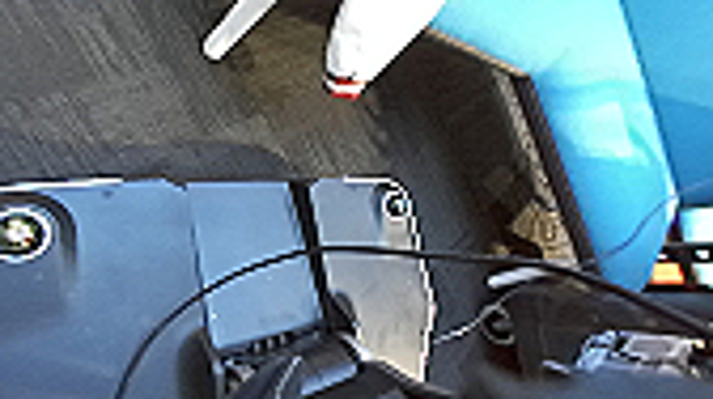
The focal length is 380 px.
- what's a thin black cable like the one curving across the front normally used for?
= it's normally used to carry power or data between devices.
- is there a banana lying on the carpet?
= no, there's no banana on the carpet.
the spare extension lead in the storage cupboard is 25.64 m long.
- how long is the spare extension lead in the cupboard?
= the spare extension lead is 25.64 m long.
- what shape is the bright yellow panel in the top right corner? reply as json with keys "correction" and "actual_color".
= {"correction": "the panel in the top right isn't yellow", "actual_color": "blue"}
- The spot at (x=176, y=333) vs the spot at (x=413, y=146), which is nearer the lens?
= spot at (x=176, y=333)
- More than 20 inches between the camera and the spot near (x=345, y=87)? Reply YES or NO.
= YES
